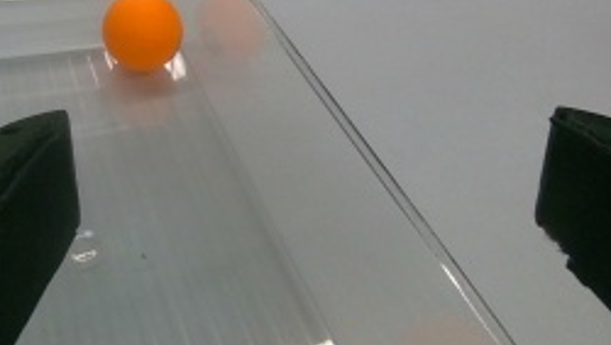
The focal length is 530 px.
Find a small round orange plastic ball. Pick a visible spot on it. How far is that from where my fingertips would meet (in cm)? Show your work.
Where the fingertips would meet: pixel (299, 135), depth: about 11.4 cm
Small round orange plastic ball: pixel (140, 20), depth: about 26.1 cm
Ahead = object depth - fingertip depth = 26.1 - 11.4 = 14.7 cm
Right of the fingertips: about -6.6 cm
Down from the fingertips: about -4.7 cm
Straight-line distance = sqrt(ahead^2 + right^2 + down^2) = sqrt(14.7^2 + (-6.6)^2 + (-4.7)^2) = 16.8 cm
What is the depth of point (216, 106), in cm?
27.8
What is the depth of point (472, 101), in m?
0.323
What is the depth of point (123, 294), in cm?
19.6
